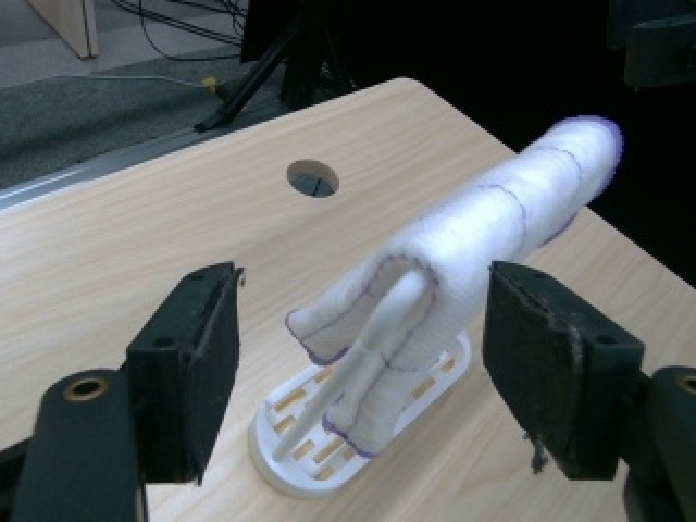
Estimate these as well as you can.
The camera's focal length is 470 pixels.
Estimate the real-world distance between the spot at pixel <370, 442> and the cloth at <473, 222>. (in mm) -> 121 millimetres
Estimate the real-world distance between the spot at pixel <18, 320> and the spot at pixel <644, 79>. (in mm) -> 346 millimetres
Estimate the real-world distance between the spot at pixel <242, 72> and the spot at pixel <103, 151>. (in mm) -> 600 millimetres
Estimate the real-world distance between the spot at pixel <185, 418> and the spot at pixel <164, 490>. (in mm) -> 215 millimetres
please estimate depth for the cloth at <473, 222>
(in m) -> 0.134 metres
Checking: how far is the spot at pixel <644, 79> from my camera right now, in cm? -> 19.2 centimetres
